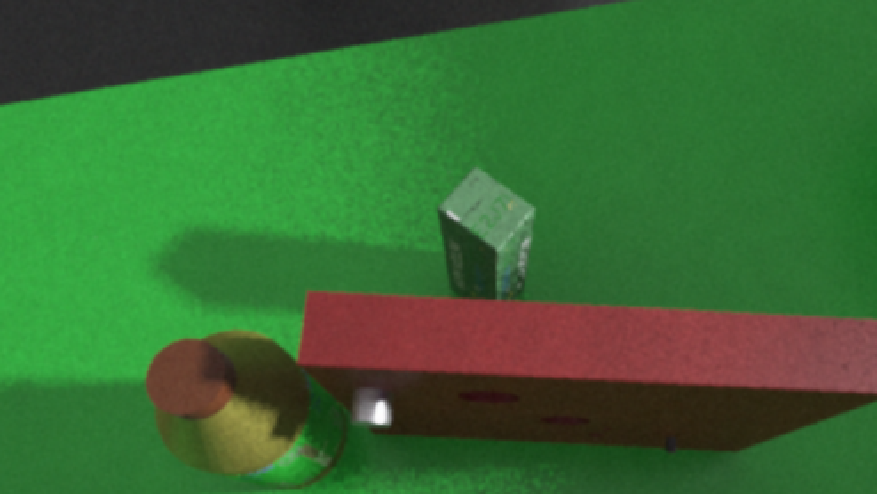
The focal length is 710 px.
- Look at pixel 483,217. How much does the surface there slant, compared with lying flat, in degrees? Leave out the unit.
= 0
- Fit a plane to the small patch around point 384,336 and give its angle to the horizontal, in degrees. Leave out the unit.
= 0
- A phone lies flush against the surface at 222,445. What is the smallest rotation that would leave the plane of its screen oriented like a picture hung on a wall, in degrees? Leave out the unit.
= 32
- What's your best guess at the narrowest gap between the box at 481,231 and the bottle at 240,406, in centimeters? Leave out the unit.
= 9.6
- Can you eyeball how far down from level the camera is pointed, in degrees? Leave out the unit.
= 67
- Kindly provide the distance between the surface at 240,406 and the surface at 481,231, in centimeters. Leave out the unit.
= 13.2
